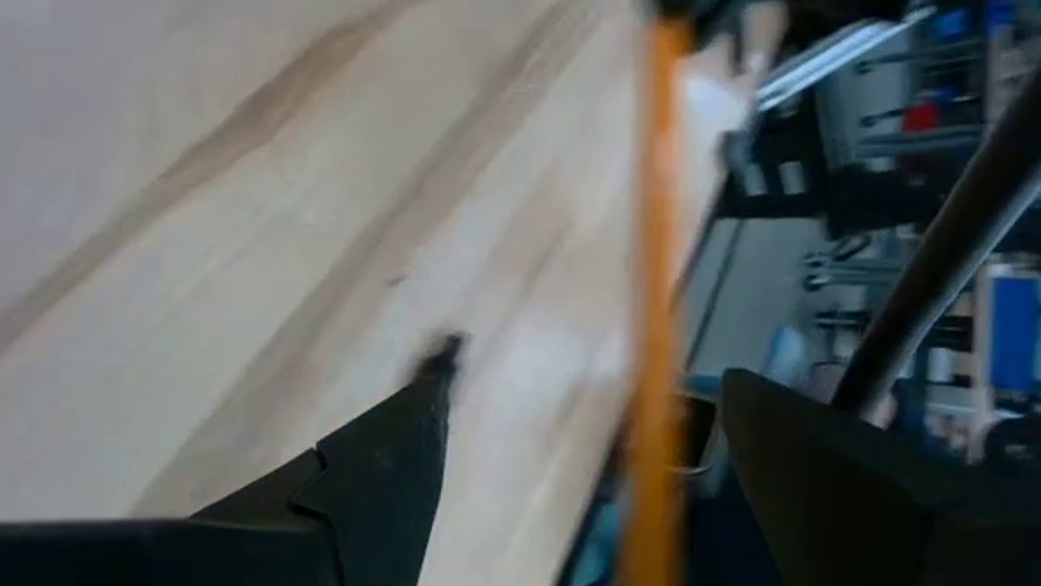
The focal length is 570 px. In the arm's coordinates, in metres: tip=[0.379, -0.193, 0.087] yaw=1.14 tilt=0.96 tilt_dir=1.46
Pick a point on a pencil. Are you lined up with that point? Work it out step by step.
Pencil: pixel (665, 286)
Spot straight below the gripper: (317, 341)
Gap right in the image ≈ -0.004 m
Gap up in the image ≈ 0.020 m
Image right, in the arm's axes = (cos(yaw), sin(yaw)) = (cos(1.14), sin(1.14)) = (0.418, 0.909)
Image up, in the arm's axes = (-sin(yaw), cos(yaw)) = (-0.909, 0.418)
Move = gap right × image right + gap up × image up = -0.004 × (0.418, 0.909) + 0.020 × (-0.909, 0.418) = (-0.020, 0.005) m
Target = tip + move = (0.379, -0.193) + (-0.020, 0.005) = (0.359, -0.188) m
Length of the move = √((-0.020)² + 0.005²) = 0.021 m
Lined up (within 0.02 m)? 0.021 ≥ 0.02, so no
